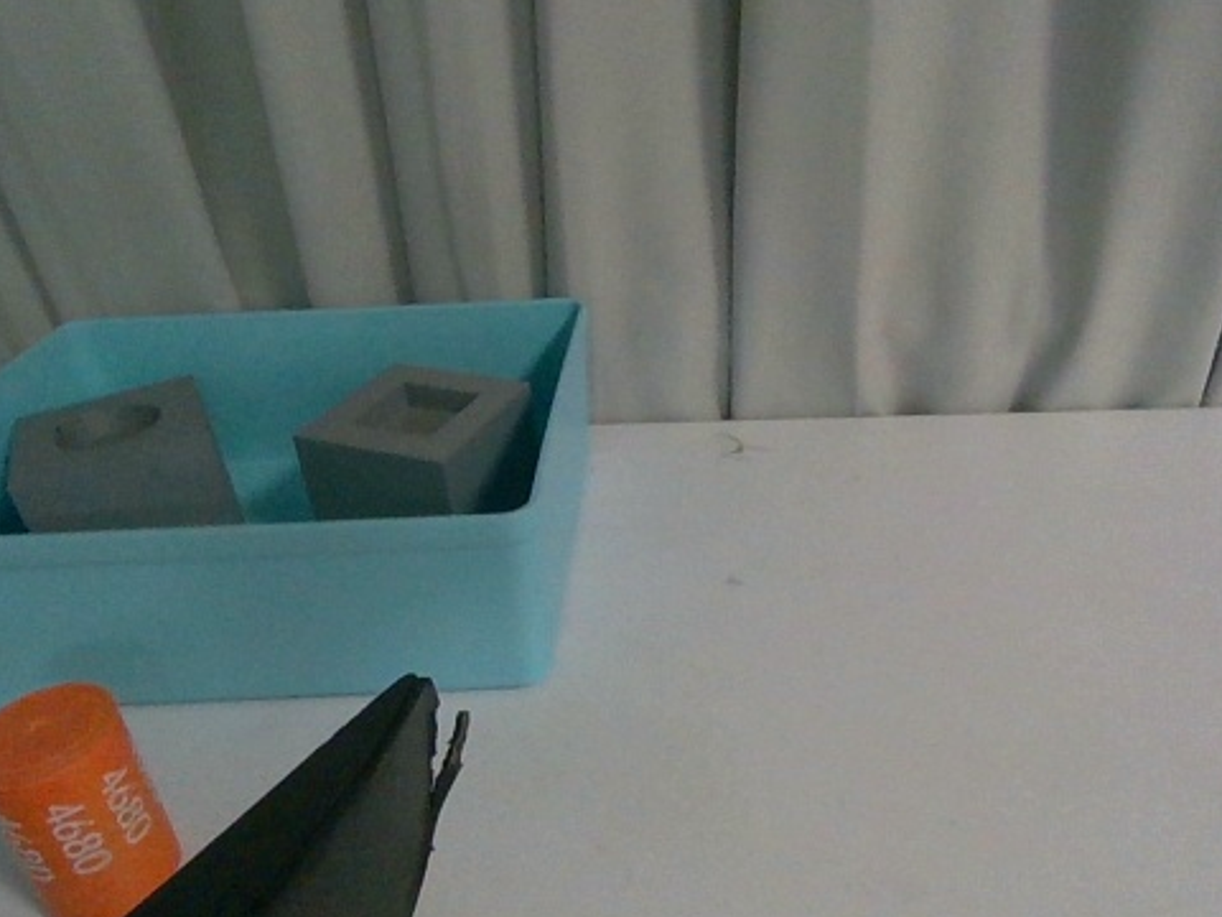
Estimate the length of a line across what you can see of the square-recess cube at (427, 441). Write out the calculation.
Actual size ≈ 10.8 cm
Edges: (296, 441), (512, 441)
Size in the image = 512 - 296 = 216 px
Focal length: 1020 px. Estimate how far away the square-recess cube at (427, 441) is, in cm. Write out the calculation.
Distance = focal length × actual size / size in the image = 1020 × 10.8 / 216 = 51.0 cm
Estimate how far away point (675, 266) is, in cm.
63.3
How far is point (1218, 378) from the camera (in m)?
0.681
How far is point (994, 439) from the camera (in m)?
0.661
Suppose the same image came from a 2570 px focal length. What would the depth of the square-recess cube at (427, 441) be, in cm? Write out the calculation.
Distance = focal length × actual size / size in the image = 2570 × 10.8 / 216 = 128.5 cm
